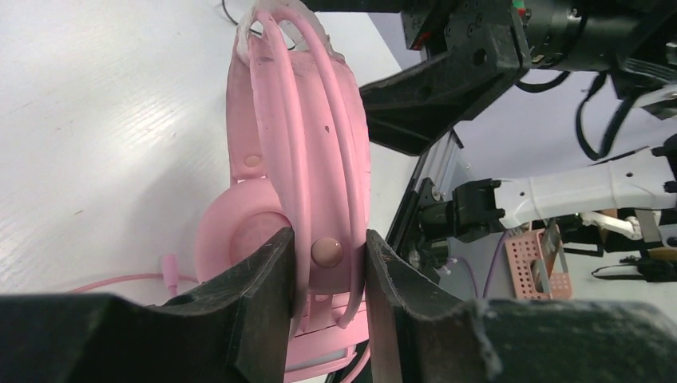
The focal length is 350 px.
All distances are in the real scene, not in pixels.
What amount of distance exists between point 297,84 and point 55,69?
0.836 feet

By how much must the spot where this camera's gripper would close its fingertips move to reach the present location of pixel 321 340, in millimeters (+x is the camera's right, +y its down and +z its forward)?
(-5, 48, 4)

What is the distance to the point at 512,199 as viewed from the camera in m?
0.49

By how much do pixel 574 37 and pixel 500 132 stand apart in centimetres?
60.7

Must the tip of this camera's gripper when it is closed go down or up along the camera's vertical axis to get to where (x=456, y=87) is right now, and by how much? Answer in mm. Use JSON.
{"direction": "up", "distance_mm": 68}

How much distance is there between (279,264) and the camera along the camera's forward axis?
108mm

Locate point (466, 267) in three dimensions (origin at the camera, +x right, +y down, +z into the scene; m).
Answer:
(0.256, 0.150, 0.717)

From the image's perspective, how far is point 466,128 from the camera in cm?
79.9

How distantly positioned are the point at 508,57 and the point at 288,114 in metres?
0.10

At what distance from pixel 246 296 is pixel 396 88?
14.5 cm

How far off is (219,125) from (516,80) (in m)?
0.31

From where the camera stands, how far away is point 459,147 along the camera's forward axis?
0.83 metres

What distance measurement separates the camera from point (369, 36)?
0.65m

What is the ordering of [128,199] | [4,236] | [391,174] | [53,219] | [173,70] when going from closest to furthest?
[4,236] < [53,219] < [128,199] < [173,70] < [391,174]

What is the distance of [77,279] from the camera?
0.837 feet

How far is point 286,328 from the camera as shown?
0.12 meters

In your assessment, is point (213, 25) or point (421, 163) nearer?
point (213, 25)

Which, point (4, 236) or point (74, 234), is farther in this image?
point (74, 234)

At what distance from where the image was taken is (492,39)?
14.8 centimetres

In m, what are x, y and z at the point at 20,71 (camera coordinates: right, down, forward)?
(-0.244, -0.094, 0.260)

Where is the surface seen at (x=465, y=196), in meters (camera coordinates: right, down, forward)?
(0.187, 0.002, 0.528)

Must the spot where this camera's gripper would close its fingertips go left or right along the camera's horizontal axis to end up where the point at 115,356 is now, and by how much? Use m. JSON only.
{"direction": "left", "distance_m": 0.020}

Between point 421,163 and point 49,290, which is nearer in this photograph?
point 49,290

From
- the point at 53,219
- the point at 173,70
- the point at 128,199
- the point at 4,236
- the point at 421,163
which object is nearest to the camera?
the point at 4,236

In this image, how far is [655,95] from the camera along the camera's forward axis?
0.721 ft

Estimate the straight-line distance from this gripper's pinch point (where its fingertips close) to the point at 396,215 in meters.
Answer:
0.44

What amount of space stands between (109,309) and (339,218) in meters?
0.10
